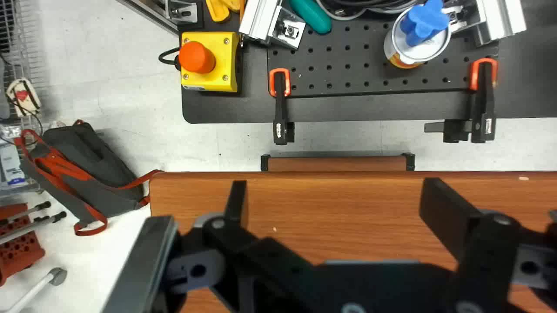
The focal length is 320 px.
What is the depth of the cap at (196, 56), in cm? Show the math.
Actual size: about 4.6 cm
Edge pixels: (179, 53), (215, 61)
Apparent size = sqrt((215 - 179)^2 + (61 - 53)^2) = 37 px
Depth = focal length * actual size / apparent size = 320 * 4.6 / 37 = 39.8 cm
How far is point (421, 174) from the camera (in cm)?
42.3
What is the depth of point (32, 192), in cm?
135.3
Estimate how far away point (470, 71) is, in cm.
42.1
